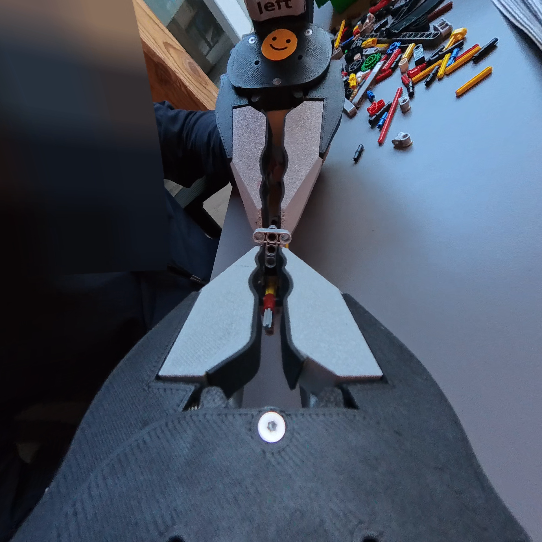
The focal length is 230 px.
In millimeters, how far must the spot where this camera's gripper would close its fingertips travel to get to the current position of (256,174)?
52

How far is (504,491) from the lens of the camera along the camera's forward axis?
9.7cm

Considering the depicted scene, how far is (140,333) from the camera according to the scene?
1.010 ft

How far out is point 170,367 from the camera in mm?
66

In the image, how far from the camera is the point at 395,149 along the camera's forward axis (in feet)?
0.659

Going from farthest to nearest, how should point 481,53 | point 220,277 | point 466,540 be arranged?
point 481,53 > point 220,277 > point 466,540

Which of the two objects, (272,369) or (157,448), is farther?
(272,369)

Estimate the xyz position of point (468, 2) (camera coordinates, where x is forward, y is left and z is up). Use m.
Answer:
(0.211, -0.183, 0.249)

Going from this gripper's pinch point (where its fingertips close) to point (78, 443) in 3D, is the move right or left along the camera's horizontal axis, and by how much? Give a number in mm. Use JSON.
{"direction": "left", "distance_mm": 42}

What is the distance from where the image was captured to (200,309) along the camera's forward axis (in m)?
0.086

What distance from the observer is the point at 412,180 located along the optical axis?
7.07 inches

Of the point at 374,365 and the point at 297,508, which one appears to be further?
the point at 374,365

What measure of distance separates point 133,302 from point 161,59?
0.866 metres

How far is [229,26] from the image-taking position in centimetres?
340.2

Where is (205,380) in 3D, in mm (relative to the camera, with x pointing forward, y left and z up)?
(63, 18, -30)

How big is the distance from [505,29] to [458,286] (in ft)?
0.709

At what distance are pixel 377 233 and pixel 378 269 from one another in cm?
3.1

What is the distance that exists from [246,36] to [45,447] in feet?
1.434

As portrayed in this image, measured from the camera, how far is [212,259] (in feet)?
1.393

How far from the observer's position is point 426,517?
0.039 meters

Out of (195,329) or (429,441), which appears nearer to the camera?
(429,441)

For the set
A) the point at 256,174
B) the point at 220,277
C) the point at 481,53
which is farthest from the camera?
the point at 481,53

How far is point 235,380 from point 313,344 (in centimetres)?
2.7

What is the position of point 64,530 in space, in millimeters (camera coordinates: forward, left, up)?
(37, 34, -42)

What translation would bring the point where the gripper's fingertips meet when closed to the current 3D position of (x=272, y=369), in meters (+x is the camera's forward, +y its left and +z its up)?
(0.040, -0.002, -0.097)

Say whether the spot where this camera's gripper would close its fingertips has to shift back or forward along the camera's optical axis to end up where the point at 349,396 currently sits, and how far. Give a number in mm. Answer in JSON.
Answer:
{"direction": "back", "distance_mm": 93}

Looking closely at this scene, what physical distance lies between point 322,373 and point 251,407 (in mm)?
154
